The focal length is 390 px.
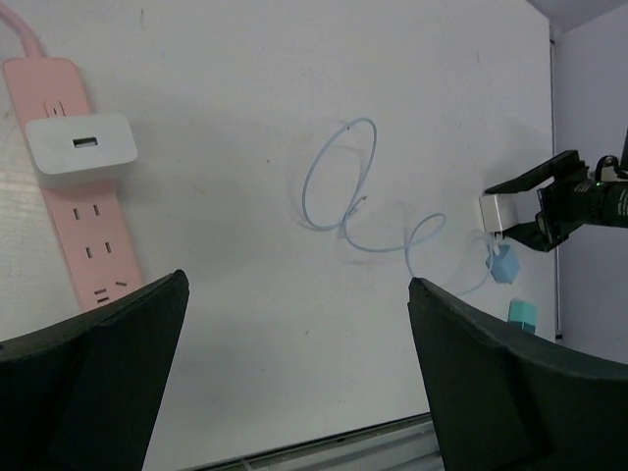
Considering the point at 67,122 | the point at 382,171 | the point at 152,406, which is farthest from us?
the point at 382,171

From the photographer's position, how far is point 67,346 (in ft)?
0.256

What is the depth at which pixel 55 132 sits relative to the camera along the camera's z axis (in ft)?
0.707

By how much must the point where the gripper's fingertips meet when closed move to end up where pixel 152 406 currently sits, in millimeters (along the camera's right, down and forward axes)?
(-44, 35, -31)

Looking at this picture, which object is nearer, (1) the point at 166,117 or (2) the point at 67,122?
(2) the point at 67,122

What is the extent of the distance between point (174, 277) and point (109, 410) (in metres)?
0.054

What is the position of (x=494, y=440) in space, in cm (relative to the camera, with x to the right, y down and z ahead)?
(3.8, 4.2, 7.9)

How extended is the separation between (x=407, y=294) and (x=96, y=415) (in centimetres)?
43.3

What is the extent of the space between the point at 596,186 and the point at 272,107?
1.333 ft

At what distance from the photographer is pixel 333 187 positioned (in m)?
0.427

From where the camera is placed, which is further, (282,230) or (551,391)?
(282,230)

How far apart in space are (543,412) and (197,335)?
0.312 m

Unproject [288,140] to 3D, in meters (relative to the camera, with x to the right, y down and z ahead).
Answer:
(-0.025, -0.101, 0.399)

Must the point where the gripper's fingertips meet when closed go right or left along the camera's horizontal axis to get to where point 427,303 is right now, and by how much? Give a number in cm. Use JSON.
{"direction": "right", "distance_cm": 4.3}

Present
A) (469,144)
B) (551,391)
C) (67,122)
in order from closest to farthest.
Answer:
(551,391)
(67,122)
(469,144)

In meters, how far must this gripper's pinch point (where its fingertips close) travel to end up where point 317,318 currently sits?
0.267

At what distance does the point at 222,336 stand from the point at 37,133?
0.213 m

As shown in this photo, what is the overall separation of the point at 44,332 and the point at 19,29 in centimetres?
29.5

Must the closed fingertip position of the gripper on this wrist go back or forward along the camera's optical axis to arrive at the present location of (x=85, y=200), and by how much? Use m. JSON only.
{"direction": "forward", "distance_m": 0.120}

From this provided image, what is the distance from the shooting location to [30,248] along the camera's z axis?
27.3cm

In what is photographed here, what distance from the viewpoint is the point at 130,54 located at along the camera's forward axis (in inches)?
12.45

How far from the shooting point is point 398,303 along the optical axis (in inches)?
18.73

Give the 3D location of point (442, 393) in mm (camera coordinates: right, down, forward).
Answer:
(37, 45, 110)

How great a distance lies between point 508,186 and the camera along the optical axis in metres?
0.540

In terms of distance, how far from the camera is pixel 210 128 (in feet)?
1.155

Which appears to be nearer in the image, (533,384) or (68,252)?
(533,384)

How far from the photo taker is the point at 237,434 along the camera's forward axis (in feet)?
1.154
